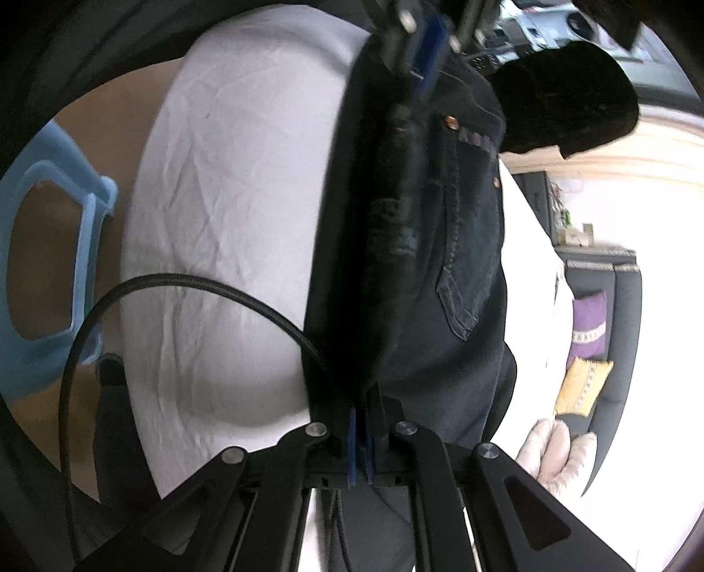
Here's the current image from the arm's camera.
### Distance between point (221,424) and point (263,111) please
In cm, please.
12.5

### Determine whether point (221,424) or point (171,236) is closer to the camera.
point (171,236)

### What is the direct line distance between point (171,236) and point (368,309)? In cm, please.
7.8

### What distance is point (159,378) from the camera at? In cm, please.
7.4

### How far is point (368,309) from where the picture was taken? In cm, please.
10.8

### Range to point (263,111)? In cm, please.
8.2

